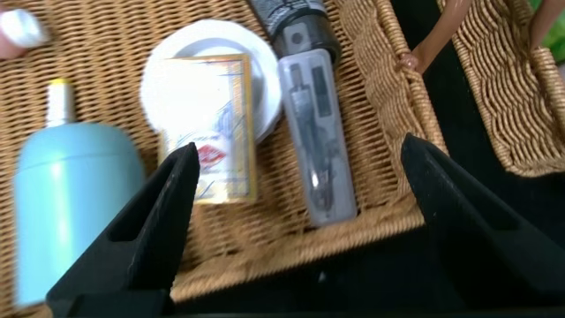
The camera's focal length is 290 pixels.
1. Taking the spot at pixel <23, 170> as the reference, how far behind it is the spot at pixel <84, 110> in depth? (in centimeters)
7.6 cm
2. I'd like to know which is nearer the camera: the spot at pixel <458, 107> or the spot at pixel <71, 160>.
The spot at pixel <71, 160>
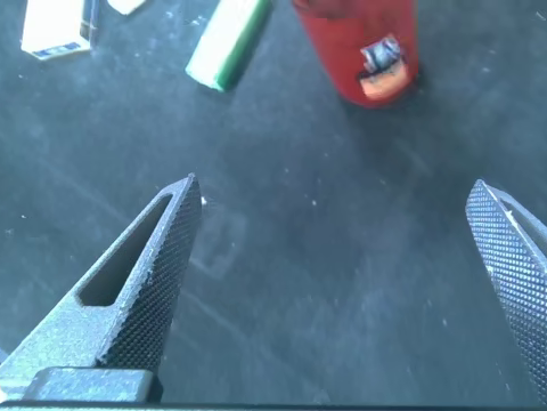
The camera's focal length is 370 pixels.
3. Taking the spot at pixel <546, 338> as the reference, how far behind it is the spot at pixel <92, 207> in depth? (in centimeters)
23.4 cm
